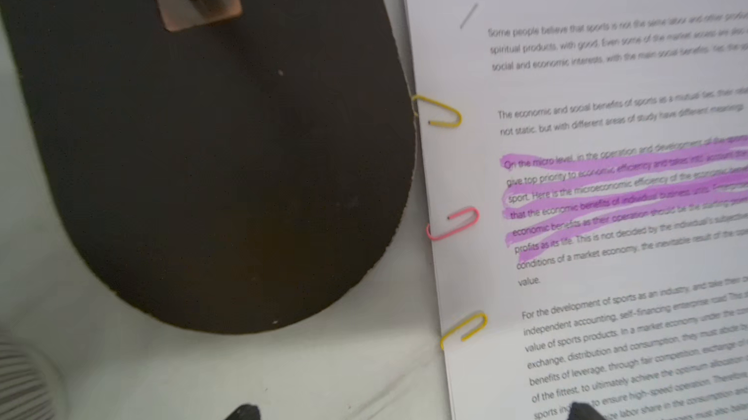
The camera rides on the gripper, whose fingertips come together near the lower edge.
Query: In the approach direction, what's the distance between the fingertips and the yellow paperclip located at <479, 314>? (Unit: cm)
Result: around 4.1cm
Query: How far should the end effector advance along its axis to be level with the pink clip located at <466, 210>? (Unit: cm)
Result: around 5.7cm
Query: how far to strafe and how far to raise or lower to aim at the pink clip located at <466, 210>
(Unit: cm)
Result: right: 2.4cm / up: 3.6cm
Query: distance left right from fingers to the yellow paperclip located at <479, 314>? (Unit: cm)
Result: right: 2.9cm
